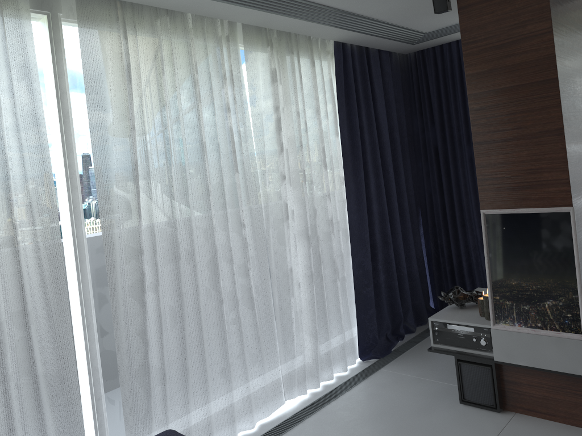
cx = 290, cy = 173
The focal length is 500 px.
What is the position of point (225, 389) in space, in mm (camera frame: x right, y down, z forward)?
(-384, 1276, 2964)

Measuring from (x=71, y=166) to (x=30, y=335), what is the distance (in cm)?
82

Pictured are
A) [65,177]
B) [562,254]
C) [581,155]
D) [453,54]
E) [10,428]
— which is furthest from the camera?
[453,54]

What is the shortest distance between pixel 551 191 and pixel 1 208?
9.00 ft

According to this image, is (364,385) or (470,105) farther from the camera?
(364,385)

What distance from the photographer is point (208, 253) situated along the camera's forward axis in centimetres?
297

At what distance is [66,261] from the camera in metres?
2.52

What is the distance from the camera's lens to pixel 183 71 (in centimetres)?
296

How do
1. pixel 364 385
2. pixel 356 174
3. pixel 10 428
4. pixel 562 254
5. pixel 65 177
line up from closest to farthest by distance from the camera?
pixel 10 428 < pixel 65 177 < pixel 562 254 < pixel 364 385 < pixel 356 174

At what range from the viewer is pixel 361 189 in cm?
410

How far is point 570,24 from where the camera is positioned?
2954 millimetres

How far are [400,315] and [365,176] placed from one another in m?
1.26

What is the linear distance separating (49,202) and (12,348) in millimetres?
666

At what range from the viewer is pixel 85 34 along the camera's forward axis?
8.31 feet

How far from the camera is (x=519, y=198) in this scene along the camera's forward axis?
2.84m

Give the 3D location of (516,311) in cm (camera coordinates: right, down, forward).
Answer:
(129, 79, 287)

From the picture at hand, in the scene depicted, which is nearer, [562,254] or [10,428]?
[10,428]

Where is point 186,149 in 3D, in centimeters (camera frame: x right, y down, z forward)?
(-62, -14, 297)

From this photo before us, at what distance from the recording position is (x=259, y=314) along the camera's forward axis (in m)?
3.26

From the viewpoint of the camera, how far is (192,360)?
2.86 meters

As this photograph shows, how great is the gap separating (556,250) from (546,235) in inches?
3.5

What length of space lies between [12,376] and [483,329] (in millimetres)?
2549

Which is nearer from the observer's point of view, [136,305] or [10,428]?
[10,428]
